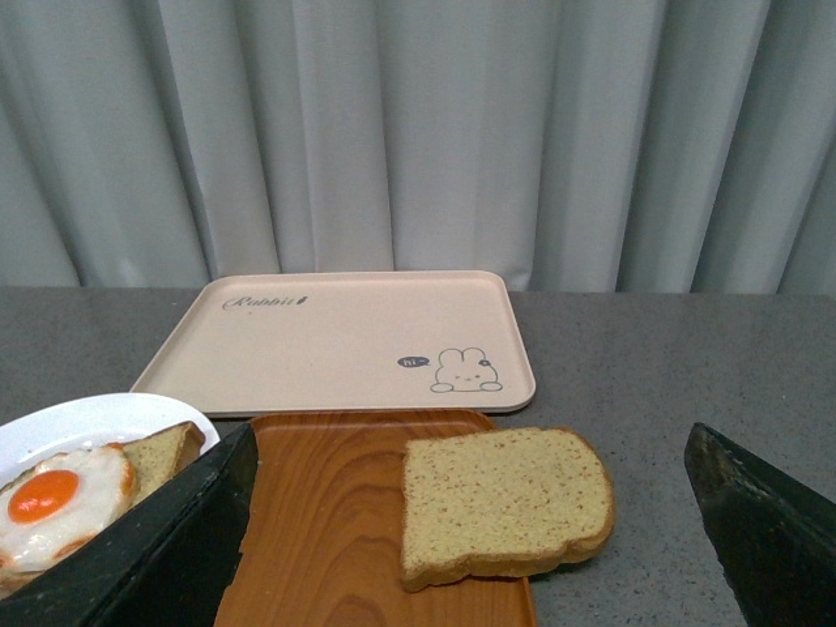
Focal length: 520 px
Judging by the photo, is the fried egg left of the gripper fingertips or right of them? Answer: Left
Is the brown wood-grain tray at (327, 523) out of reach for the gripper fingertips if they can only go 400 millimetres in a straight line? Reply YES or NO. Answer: NO
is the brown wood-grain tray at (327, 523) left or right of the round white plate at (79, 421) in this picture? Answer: Right
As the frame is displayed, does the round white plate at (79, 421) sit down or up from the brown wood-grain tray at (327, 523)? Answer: Up
